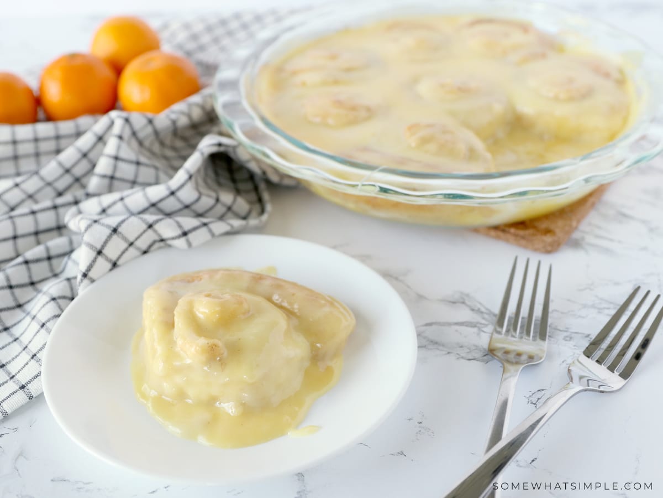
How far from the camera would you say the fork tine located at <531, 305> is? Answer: The distance between the lens and the fork tine located at <531, 305> is 0.514 m.
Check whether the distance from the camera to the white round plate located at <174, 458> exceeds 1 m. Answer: No
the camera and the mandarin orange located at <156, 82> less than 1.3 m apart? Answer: Yes
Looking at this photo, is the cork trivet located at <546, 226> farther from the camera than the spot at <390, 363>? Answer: Yes
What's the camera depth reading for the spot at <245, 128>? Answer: The spot at <245, 128> is at a depth of 0.578 m.
